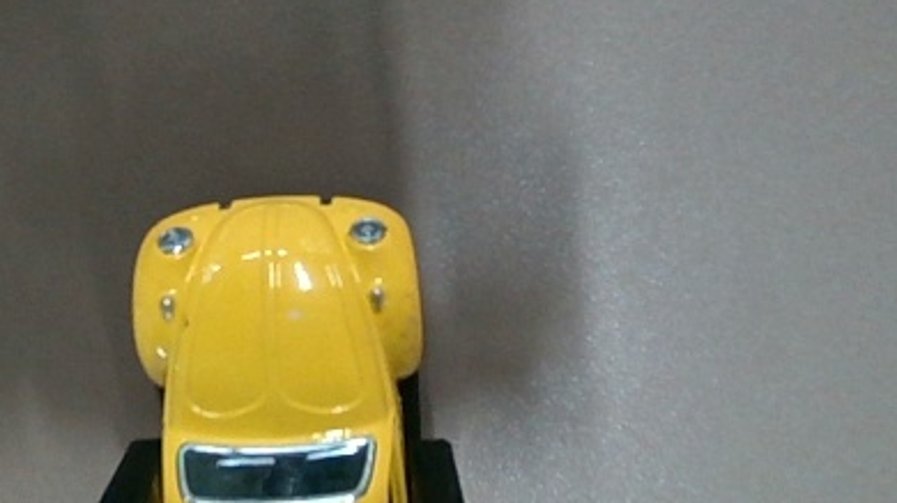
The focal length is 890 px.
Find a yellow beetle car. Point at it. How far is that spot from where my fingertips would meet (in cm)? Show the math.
Where the fingertips would meet: at (292, 481), depth: about 16.4 cm
Yellow beetle car: at (277, 302), depth: about 13.2 cm
Forward = object depth - fingertip depth = 13.2 - 16.4 = -3.2 cm
Right of the fingertips: about 0.0 cm
Down from the fingertips: about -3.8 cm
Total distance = sqrt(forward^2 + right^2 + down^2) = sqrt((-3.2)^2 + 0.0^2 + (-3.8)^2) = 5.0 cm
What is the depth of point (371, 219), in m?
0.144
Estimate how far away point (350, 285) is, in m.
0.134
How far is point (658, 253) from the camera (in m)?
0.155
